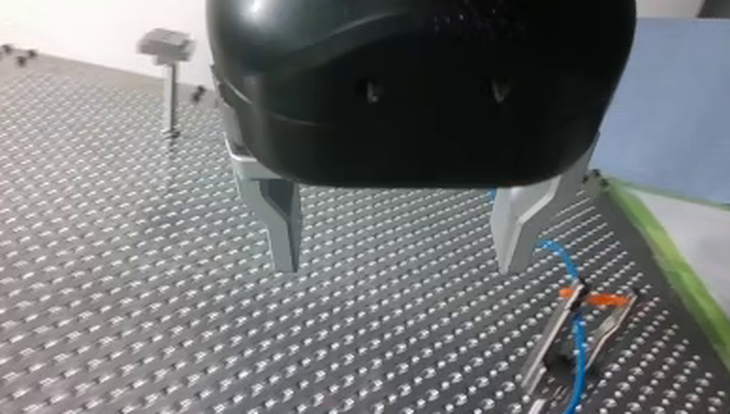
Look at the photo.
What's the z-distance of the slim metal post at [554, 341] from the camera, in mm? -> 252mm
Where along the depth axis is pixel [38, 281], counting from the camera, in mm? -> 397mm
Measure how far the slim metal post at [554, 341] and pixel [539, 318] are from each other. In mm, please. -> 254mm
